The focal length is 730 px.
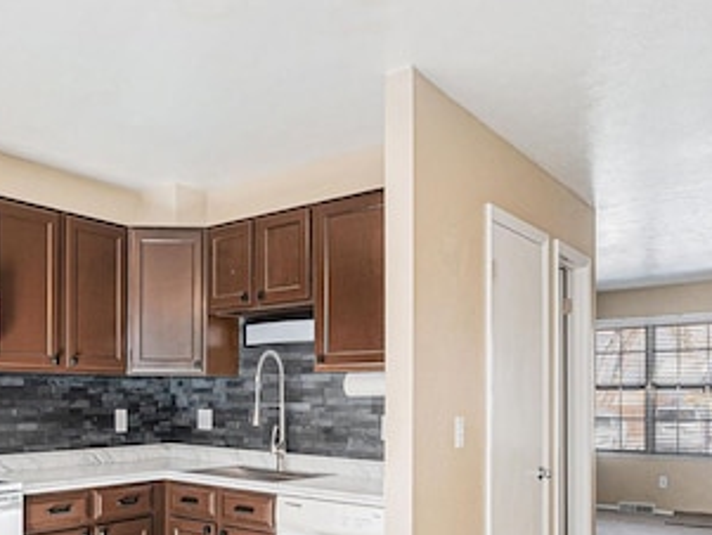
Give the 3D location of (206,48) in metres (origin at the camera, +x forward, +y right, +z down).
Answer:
(2.63, -0.53, -0.75)

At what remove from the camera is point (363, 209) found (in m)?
3.47

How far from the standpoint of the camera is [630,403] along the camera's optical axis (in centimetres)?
827

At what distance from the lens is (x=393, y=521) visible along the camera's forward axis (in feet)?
8.84

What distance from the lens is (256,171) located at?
4.04 m

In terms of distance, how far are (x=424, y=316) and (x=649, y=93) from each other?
128cm

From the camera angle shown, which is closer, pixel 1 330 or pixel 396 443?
pixel 396 443

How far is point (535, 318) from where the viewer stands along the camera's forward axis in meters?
3.88

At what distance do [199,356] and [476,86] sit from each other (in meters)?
1.91

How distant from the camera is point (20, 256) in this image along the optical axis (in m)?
3.38

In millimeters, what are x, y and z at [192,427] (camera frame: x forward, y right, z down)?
(4304, -1002, 979)

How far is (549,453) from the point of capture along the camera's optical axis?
4.00 meters

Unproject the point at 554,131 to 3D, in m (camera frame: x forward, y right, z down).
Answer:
(3.61, 0.85, -0.58)

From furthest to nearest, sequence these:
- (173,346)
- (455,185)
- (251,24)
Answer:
(173,346)
(455,185)
(251,24)

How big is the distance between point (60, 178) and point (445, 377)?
2265 mm

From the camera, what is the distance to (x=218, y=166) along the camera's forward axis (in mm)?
3926

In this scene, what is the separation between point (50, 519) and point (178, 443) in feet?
4.55

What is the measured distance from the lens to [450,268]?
3084mm

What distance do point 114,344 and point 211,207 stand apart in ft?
3.43

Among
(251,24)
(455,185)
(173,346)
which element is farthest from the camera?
(173,346)

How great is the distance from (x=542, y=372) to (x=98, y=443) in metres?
2.46

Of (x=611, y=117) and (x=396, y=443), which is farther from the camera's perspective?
(x=611, y=117)
